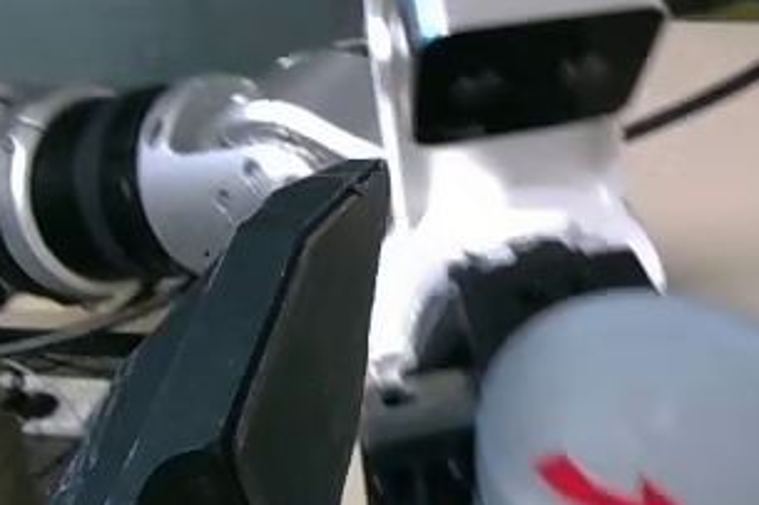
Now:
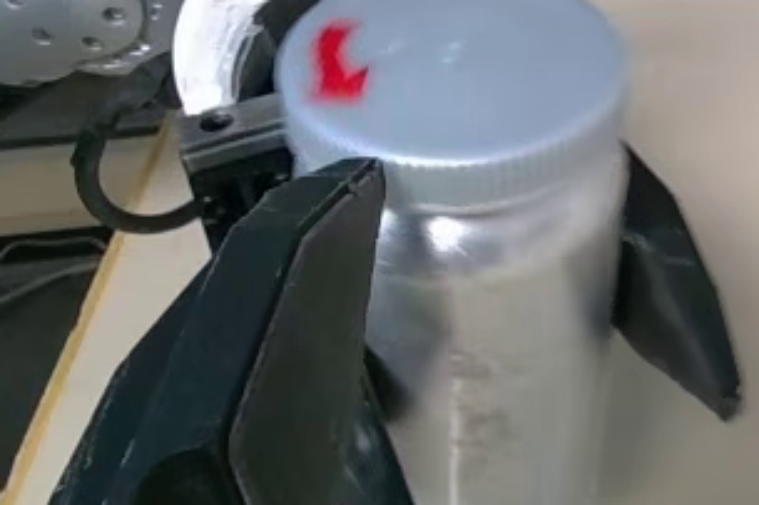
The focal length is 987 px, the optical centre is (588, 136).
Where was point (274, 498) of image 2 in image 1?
on the gripper
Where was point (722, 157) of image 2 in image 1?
out of view
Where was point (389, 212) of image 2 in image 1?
out of view
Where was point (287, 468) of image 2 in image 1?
on the gripper
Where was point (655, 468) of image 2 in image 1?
out of view
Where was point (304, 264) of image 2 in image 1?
on the gripper
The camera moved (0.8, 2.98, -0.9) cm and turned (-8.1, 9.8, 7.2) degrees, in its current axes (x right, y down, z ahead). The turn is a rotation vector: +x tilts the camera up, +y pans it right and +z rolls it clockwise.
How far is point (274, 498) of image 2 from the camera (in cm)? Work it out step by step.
In image 1: it moves with the camera, so can't triangulate
Depth by eye ≈ 8.4 cm
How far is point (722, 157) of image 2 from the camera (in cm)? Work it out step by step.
In image 1: out of view, so can't triangulate
Depth by eye ≈ 39.0 cm
